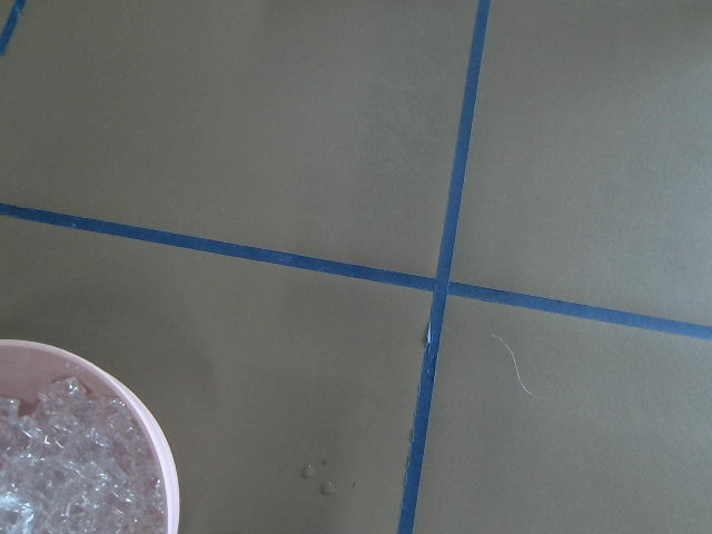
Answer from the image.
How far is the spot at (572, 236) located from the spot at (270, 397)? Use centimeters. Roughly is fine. About 26cm
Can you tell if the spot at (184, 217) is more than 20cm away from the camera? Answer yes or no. Yes
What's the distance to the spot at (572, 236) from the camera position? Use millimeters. About 399mm
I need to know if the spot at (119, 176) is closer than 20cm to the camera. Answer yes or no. No
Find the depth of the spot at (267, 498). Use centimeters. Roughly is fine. About 36cm
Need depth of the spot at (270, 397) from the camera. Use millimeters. About 371mm
